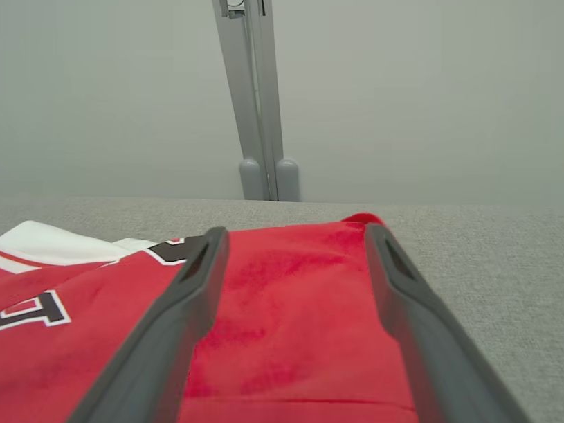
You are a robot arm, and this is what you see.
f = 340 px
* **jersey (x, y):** 272,349
